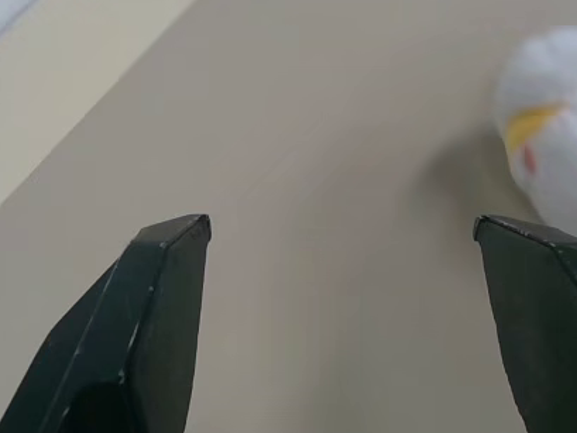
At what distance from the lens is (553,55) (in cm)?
17.9

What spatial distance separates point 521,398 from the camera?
0.084 meters

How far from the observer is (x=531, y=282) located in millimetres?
82

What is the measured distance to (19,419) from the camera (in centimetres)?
6.0

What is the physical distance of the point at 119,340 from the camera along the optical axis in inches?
2.55

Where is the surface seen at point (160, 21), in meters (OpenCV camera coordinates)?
(-0.085, -0.130, 0.365)

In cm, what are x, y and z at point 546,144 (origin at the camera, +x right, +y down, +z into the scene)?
(8.0, -2.2, 16.9)

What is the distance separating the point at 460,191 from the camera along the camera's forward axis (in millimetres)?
192

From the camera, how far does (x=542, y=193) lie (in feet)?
0.565

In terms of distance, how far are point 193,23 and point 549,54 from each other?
229mm

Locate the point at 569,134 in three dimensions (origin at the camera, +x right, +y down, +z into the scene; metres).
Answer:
(0.085, -0.025, 0.165)

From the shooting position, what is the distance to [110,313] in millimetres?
68

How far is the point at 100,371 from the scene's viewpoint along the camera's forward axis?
0.062 meters
